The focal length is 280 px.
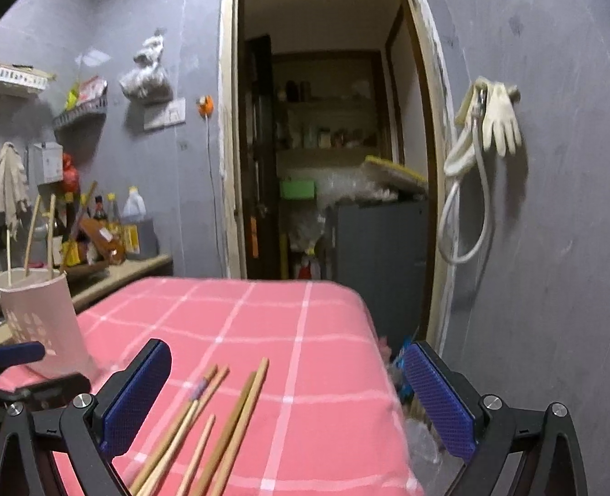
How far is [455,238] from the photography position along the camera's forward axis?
2.725 ft

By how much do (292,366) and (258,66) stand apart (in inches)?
70.64

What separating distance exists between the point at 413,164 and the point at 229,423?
1.74 m

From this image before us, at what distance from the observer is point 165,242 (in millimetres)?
911

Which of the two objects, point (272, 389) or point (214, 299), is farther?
point (214, 299)

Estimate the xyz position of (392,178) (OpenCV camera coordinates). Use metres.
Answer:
(0.410, -0.324, 1.244)

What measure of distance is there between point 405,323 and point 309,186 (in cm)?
117.9

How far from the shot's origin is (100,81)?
759mm

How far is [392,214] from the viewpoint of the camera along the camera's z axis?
48.18 inches

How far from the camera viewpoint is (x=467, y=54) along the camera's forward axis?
26.69 inches

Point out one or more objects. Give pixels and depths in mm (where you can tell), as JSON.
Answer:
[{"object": "basket", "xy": [39, 321]}, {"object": "hose", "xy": [485, 197], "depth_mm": 685}, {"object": "loose chopsticks", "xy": [200, 446], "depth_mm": 171}, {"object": "open doorway", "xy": [324, 160], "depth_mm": 2112}, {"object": "grey cabinet", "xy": [374, 247], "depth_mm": 1240}]

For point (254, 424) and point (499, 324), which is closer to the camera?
point (254, 424)

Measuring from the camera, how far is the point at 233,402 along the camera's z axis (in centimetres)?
23.4

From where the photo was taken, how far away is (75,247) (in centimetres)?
71.9

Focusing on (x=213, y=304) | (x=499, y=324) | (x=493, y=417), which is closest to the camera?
(x=493, y=417)

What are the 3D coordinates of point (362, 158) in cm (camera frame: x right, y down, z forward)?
(45.8, -70.0, 208.7)

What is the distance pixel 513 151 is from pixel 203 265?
995 mm

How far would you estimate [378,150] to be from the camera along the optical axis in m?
2.03
